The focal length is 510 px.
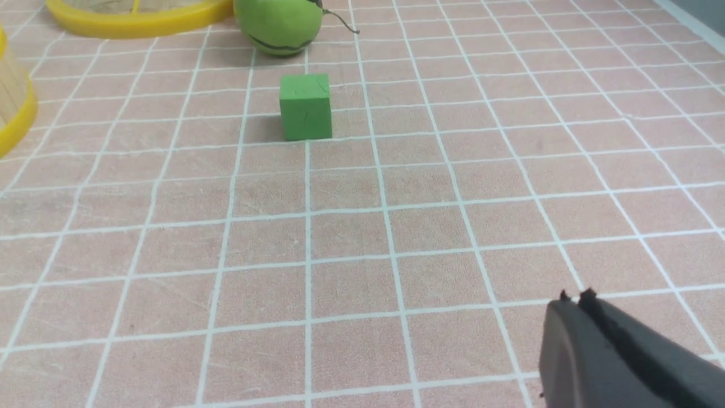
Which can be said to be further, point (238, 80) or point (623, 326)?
point (238, 80)

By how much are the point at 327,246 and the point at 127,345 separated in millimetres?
113

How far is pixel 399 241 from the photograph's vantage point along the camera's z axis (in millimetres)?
300

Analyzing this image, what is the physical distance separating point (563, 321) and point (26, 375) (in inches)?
9.83

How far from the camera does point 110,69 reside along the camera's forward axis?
45.7 cm

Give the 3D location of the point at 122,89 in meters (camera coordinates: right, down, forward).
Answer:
(-0.210, -0.104, 0.432)

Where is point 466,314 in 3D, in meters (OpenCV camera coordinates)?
(0.047, 0.051, 0.261)

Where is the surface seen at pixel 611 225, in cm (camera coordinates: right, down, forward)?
(14.1, 0.7, 30.5)

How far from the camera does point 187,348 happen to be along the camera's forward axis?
0.249 m

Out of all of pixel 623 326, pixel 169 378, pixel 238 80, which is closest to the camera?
pixel 623 326

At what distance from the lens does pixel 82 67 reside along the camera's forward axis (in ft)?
1.513

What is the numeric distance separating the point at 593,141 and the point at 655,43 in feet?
0.610

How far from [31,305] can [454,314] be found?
0.722 feet

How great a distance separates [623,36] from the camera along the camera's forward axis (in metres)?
0.491

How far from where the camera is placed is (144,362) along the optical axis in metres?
0.244

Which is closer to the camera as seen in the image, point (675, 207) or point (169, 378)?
point (169, 378)

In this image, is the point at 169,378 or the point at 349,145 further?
the point at 349,145

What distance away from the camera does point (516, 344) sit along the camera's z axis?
0.248 meters

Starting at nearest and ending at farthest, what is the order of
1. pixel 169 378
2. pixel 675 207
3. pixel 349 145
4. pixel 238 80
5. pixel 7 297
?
pixel 169 378, pixel 7 297, pixel 675 207, pixel 349 145, pixel 238 80

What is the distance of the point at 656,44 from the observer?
478 mm

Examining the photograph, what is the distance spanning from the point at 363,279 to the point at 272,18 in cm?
26.2

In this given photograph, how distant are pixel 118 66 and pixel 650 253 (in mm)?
447

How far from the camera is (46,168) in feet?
1.160
